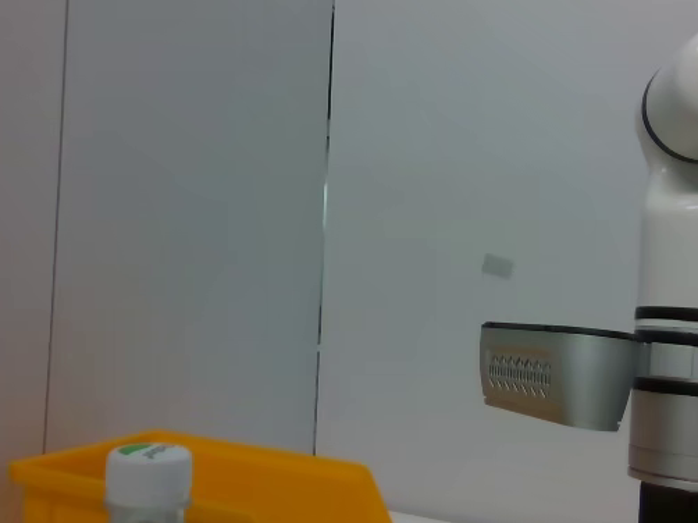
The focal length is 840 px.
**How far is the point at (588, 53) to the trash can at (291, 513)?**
The distance is about 0.536 m.

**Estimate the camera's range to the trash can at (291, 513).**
It's 0.582 m away.

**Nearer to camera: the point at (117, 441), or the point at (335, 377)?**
The closer one is the point at (117, 441).

